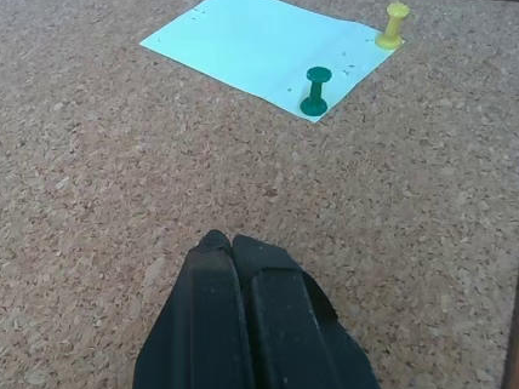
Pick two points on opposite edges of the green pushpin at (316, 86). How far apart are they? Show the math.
Physical span ≈ 1.4 cm
Endpoints: (312, 116), (319, 67)
Span in pixels = √((319 - 312)² + (116 - 67)²) = 49 px
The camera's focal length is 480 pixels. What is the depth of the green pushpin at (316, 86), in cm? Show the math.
Depth = focal length × physical span / span in pixels = 480 × 1.4 / 49 = 13.7 cm
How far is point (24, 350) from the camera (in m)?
0.098
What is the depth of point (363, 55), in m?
0.148
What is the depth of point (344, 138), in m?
0.126
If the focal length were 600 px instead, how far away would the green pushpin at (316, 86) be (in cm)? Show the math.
Depth = focal length × physical span / span in pixels = 600 × 1.4 / 49 = 17.1 cm
